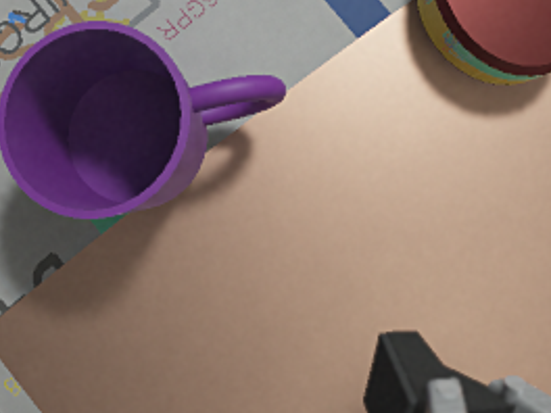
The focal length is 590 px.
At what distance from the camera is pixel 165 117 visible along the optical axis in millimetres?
277

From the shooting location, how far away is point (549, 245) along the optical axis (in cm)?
29.1

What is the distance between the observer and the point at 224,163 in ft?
0.929

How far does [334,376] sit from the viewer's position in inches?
11.37

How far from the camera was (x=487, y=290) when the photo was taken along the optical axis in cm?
29.1

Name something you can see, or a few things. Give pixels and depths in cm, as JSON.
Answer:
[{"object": "mug", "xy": [113, 119], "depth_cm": 27.6}]

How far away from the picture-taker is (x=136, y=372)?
28.5 centimetres
